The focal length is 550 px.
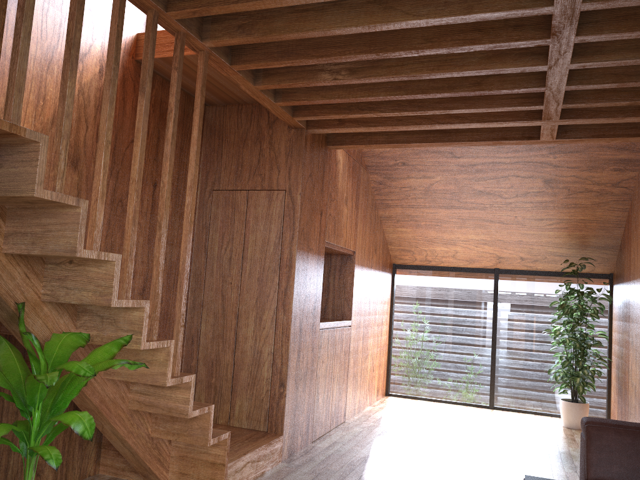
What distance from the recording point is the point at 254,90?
3.25 meters

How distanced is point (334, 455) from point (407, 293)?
116 inches

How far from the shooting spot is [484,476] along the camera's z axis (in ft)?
12.1

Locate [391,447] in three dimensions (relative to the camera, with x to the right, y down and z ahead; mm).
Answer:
(480, 1570, 4253)

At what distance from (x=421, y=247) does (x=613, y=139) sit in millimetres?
2803

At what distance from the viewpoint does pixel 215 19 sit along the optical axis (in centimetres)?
264

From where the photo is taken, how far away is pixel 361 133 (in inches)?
168

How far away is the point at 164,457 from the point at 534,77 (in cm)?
288

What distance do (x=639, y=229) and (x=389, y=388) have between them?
326 centimetres

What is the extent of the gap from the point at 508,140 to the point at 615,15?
160 cm

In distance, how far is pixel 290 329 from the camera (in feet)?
12.4

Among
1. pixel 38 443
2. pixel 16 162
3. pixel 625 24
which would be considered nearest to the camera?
pixel 16 162

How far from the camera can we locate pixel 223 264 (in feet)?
13.2

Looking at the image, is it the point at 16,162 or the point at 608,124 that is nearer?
the point at 16,162

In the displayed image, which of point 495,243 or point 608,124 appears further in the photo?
point 495,243

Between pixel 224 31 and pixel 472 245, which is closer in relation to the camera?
pixel 224 31

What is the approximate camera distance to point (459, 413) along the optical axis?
5.77m

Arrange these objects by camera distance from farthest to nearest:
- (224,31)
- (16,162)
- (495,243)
(495,243) > (224,31) > (16,162)

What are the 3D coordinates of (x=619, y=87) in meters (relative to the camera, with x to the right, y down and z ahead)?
(1.60, -0.86, 3.06)

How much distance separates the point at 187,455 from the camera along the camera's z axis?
3.08 meters

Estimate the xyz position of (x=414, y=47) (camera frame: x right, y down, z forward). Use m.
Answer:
(0.40, -0.92, 2.59)

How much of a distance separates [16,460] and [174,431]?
0.75 meters

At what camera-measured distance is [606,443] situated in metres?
2.78
